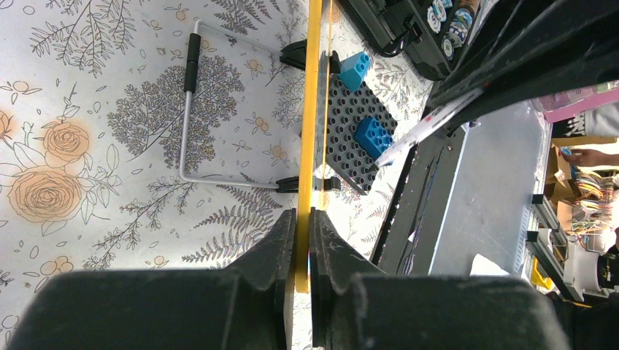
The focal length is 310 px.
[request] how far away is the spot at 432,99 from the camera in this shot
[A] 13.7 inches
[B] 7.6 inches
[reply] B
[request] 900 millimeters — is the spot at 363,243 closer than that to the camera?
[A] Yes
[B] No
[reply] A
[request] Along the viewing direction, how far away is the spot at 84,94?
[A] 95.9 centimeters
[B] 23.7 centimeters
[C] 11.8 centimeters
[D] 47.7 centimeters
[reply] B
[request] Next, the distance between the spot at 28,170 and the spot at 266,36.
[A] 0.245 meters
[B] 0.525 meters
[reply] A
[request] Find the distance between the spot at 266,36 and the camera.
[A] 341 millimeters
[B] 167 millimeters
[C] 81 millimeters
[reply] A
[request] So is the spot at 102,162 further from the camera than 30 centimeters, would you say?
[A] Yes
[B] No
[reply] B
